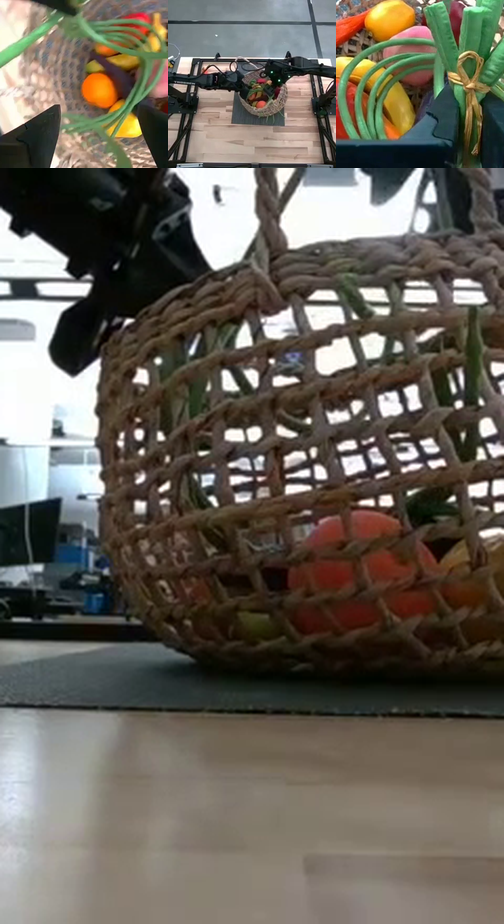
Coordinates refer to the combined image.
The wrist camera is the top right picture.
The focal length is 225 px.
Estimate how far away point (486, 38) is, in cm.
9.5
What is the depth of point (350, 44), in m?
0.30
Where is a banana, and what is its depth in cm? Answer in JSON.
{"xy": [393, 103], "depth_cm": 23.5}
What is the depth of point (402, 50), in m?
0.25
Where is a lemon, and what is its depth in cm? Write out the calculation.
Location: (390, 18)
Edges: (367, 30), (410, 6)
Apparent size = √((410 - 367)² + (30 - 6)²) = 49 px
Physical size ≈ 6.6 cm
Depth = focal length · physical size / apparent size = 225 · 6.6 / 49 = 30.3 cm
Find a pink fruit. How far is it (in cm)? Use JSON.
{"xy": [408, 50], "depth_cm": 24.8}
